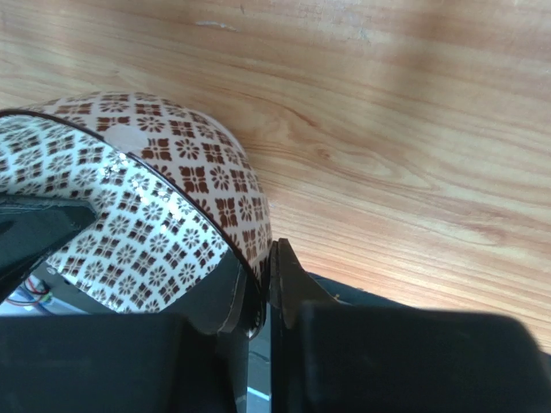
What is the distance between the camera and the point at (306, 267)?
8 in
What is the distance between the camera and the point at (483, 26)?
4 in
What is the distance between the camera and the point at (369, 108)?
5 in
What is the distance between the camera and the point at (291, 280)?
4 in
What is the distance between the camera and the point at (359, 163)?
6 in
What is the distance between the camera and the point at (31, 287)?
14 in
